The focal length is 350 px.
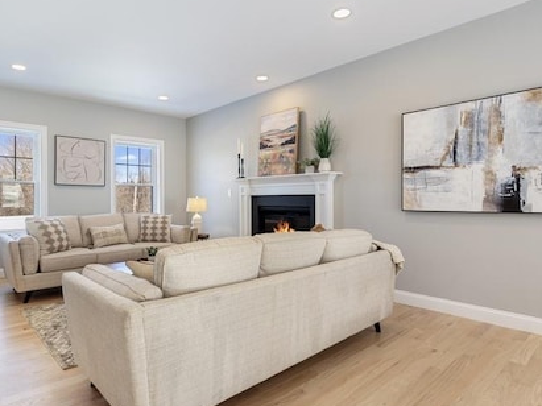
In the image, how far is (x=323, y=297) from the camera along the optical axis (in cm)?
226

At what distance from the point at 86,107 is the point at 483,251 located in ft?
18.4

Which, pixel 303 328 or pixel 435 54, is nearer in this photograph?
pixel 303 328

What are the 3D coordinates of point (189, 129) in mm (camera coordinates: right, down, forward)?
(-1615, -1424, 6598)

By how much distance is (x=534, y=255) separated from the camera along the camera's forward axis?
3074 millimetres

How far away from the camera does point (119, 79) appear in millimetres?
4401

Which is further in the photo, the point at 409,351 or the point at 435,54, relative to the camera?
the point at 435,54

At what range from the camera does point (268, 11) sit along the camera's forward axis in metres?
2.95

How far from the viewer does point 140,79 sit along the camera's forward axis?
14.5 ft

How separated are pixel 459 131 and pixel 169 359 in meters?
3.19

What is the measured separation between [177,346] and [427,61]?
11.6 ft

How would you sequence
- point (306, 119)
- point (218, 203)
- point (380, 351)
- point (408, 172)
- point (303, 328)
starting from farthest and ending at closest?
point (218, 203), point (306, 119), point (408, 172), point (380, 351), point (303, 328)

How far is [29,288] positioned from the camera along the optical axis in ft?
11.6

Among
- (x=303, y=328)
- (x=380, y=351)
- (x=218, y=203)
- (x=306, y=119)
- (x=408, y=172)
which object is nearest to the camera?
(x=303, y=328)

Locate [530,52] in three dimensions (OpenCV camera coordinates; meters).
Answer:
(2.12, -1.25, 3.06)

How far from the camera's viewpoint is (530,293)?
309cm

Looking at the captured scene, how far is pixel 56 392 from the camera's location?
1.90 meters

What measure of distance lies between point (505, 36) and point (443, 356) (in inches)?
107

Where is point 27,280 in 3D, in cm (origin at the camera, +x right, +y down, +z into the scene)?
(-265, 83, 354)

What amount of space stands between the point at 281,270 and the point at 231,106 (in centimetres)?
420

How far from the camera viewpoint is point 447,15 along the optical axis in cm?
320

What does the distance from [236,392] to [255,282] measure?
0.54m
